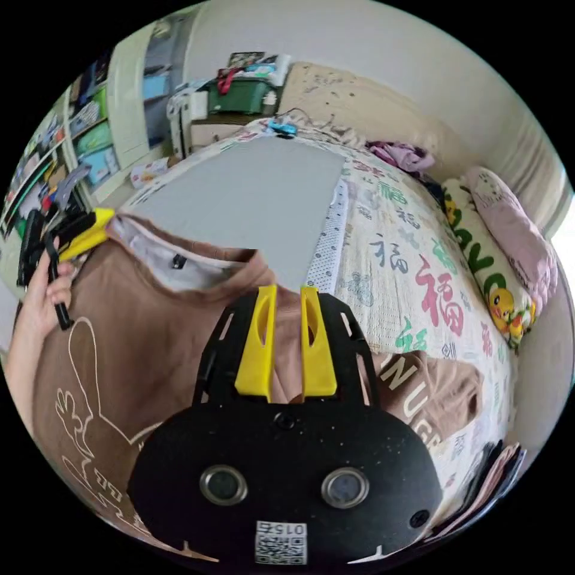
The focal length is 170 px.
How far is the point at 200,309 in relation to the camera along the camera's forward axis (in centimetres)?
24.1

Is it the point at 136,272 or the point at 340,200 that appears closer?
the point at 136,272

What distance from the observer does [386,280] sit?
1.182 ft

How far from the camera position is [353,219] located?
45.4cm

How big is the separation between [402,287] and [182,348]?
469 mm

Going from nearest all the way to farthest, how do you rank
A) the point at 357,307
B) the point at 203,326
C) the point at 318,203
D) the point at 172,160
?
the point at 203,326 → the point at 357,307 → the point at 318,203 → the point at 172,160

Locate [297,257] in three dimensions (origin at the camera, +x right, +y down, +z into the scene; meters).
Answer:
(0.023, -0.068, 0.339)

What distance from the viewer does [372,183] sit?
2.165ft

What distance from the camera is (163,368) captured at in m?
0.191

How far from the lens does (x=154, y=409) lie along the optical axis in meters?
0.157

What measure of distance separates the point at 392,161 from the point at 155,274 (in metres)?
1.677

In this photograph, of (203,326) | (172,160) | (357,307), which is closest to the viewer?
(203,326)

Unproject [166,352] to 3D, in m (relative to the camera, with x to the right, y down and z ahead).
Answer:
(-0.176, 0.090, 0.202)

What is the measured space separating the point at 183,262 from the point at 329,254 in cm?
29.6

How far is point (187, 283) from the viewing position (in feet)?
0.857

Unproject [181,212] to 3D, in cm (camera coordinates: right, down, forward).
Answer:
(-26.5, -19.9, 35.3)

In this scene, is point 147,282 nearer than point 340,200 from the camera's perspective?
Yes

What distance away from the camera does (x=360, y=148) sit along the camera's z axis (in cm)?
97.4

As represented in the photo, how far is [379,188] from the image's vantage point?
2.113 feet

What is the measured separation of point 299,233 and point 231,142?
762 millimetres

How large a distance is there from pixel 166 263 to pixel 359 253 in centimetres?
42.2

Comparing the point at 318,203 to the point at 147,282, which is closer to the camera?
the point at 147,282

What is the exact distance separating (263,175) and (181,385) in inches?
23.81
